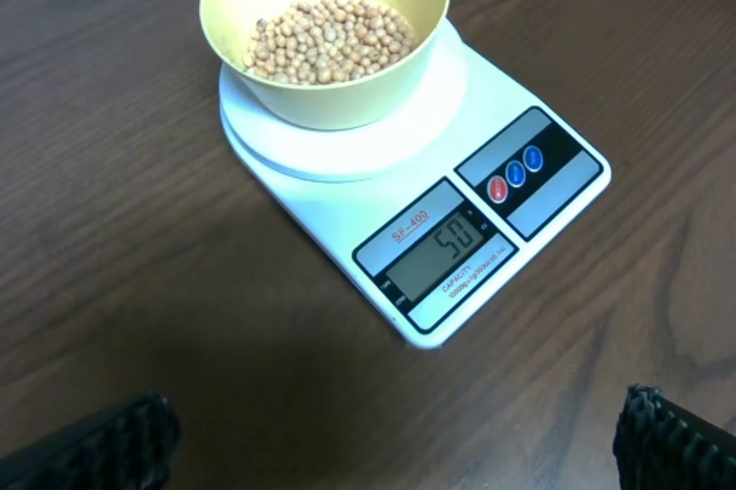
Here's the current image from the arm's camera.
* **physical length of the display at [451, 241]:** 5.0 cm
* **dist the display at [451, 241] to the scale at [433, 194]:** 2.8 cm
* **the display at [451, 241] real width:** 2.1 cm
